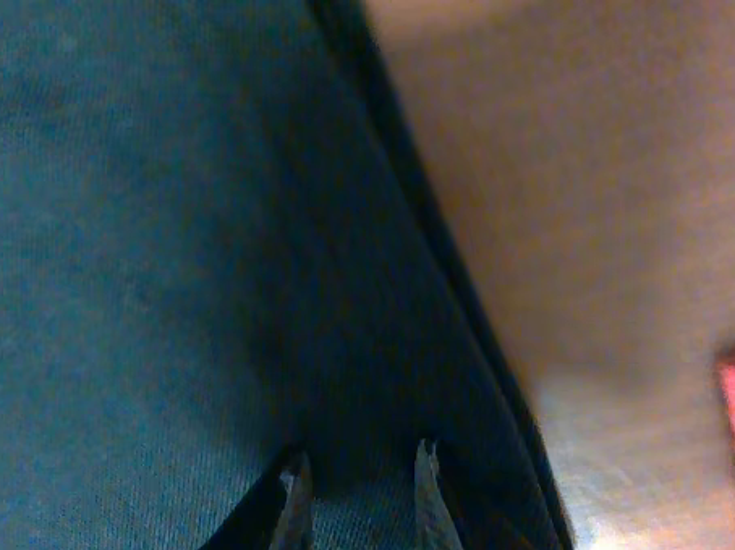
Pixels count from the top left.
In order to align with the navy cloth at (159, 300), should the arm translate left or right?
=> left
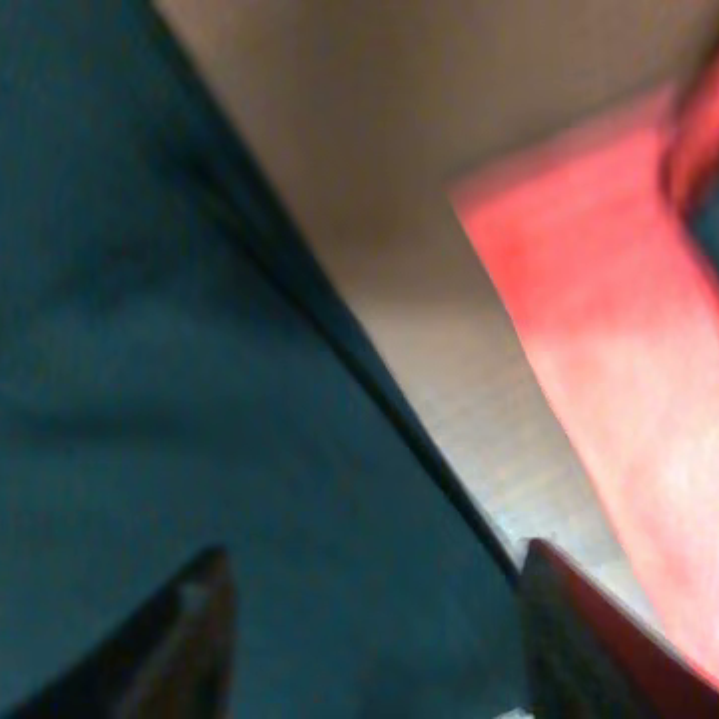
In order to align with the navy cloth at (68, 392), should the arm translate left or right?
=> left
